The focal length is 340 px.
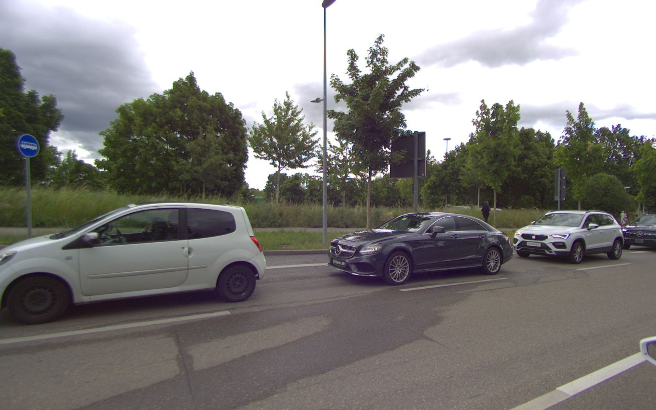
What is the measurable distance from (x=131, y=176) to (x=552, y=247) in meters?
21.5

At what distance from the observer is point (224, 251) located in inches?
197

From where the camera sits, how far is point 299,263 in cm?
823

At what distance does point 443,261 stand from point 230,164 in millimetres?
18873

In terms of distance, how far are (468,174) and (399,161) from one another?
15180mm

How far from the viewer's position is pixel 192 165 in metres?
17.9

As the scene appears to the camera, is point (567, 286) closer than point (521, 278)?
Yes

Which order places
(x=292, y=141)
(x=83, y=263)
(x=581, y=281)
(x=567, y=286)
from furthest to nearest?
(x=292, y=141), (x=581, y=281), (x=567, y=286), (x=83, y=263)

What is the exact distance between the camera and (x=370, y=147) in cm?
1318

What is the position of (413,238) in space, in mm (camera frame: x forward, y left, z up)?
(6877, -1690, -611)

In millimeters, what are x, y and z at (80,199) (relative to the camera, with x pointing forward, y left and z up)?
(13841, 10299, 322)

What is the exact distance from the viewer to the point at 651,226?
14.1m

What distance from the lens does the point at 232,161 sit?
2316 cm

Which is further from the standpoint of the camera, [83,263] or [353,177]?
[353,177]

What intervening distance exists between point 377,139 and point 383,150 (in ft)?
1.52

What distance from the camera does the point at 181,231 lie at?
4.83 meters

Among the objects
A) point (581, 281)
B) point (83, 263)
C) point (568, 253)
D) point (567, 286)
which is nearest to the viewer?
point (83, 263)

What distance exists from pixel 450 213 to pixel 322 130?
1537 cm

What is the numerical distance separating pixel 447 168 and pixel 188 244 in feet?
97.8

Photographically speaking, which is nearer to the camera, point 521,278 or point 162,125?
point 521,278

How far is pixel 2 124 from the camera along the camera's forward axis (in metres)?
18.8

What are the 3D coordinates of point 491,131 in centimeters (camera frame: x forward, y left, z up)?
(1727, -827, 376)

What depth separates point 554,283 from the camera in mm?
6766
